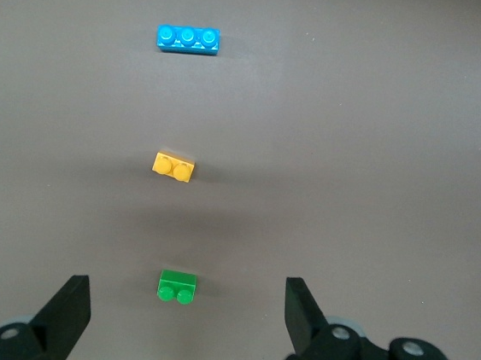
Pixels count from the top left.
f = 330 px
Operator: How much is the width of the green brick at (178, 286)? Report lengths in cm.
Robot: approximately 4.6 centimetres
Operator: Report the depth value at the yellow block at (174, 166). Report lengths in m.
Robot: approximately 0.533 metres
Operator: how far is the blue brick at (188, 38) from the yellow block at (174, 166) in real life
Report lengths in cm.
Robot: approximately 19.8 centimetres
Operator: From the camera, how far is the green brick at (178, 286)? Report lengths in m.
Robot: approximately 0.568 metres
